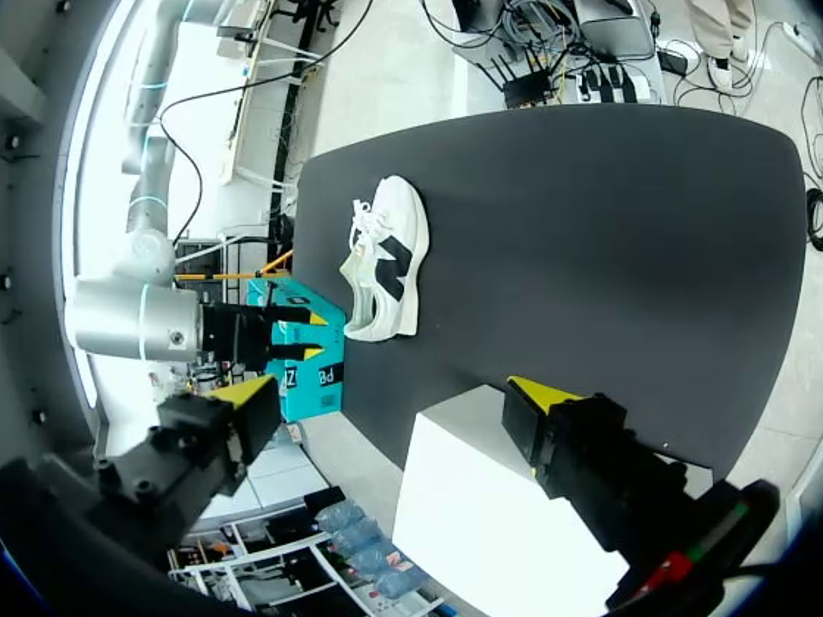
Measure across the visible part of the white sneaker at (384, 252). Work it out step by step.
True size ≈ 28.7 cm
Opposite edges: (372, 342), (396, 176)
Apparent size = √((396 − 372)² + (342 − 176)²) = 168 px
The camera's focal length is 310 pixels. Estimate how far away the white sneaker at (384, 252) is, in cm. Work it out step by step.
Distance from the camera = focal length × true size / apparent size = 310 × 28.7 / 168 = 53.0 cm
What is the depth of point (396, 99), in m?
1.795
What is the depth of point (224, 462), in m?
0.066
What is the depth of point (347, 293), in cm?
73.2
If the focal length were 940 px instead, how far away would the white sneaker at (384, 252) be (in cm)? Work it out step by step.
Distance from the camera = focal length × true size / apparent size = 940 × 28.7 / 168 = 160.6 cm
